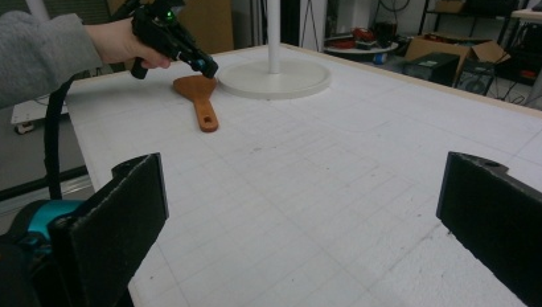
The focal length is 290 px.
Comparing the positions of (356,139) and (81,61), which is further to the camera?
(81,61)

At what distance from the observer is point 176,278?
0.193 m

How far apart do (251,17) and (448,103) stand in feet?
7.728

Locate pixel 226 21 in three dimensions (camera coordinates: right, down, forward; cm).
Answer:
(-32.6, -96.7, 209.7)

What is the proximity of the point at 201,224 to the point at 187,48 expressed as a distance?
296mm

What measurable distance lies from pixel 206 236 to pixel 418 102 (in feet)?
1.230

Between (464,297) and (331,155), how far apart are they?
173 mm

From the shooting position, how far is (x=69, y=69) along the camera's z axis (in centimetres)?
40.0

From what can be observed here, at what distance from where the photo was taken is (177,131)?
0.372m

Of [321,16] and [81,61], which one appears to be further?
[321,16]

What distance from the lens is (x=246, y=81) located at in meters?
0.500

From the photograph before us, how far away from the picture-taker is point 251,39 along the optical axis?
8.408ft

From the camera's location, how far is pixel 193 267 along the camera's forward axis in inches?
7.88

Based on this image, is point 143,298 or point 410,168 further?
point 410,168

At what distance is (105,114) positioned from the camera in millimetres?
426

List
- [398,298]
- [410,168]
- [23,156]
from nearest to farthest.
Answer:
[398,298]
[410,168]
[23,156]

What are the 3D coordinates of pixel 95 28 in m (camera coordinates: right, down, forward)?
(-0.256, -0.183, 0.415)

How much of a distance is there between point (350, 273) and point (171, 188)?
17.6 centimetres

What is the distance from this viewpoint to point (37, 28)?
37.3 cm

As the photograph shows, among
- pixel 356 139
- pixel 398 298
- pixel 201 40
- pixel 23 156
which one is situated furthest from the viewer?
pixel 201 40

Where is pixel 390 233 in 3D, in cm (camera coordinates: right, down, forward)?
(9.2, 6.2, 22.2)

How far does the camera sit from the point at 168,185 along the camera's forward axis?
0.278m

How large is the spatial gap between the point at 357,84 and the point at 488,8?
313.0 centimetres
